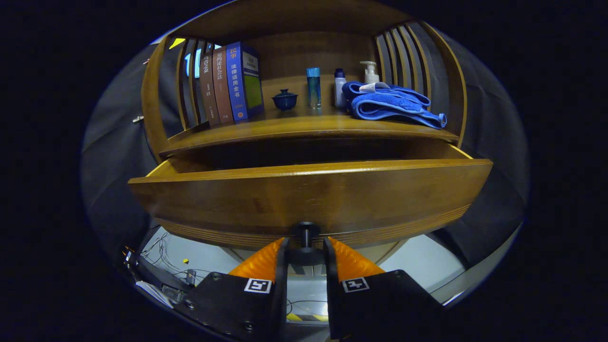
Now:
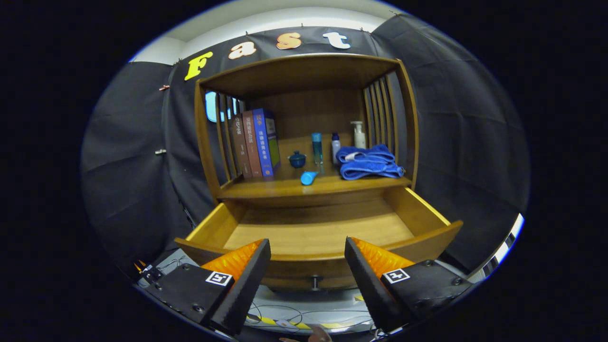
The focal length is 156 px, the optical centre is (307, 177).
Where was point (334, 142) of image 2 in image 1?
[338, 80]
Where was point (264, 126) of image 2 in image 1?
[239, 59]
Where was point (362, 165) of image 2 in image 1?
[387, 99]
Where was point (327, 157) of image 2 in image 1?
[327, 100]
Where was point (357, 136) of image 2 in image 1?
[370, 77]
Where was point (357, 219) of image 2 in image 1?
hidden
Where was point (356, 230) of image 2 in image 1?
hidden
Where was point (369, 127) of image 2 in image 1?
[383, 71]
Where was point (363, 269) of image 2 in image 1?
on the gripper
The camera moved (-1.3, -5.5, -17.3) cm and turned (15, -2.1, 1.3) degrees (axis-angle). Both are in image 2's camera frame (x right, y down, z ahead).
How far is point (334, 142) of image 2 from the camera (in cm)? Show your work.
Match in image 1: (338, 80)
Lens distortion: too large to triangulate
Depth: about 55.9 cm
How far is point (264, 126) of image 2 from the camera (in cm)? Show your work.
Match in image 1: (239, 59)
Lens distortion: too large to triangulate
Depth: about 48.6 cm
